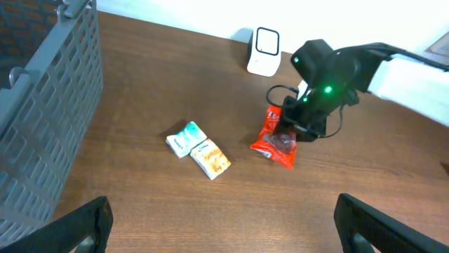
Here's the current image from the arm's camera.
Sideways, where's the yellow chip bag @ <206, 154> compared to the fingertips?
Answer:
left: 40 millimetres
The red bag @ <275, 145> — left of the gripper or not?
Answer:
no
If the end effector travels 900 millimetres straight along where it's pointed, does it stop short of the red bag @ <275, 145>?
Answer:
no
